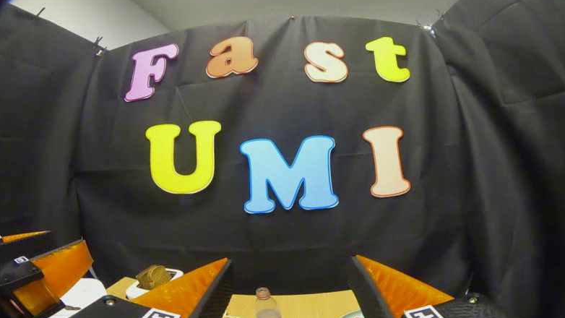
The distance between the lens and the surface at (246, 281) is 78.7 centimetres.
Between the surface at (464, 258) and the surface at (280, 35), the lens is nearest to the surface at (464, 258).
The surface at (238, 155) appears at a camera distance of 86.4 centimetres.
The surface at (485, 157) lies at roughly 66.7 centimetres from the camera.
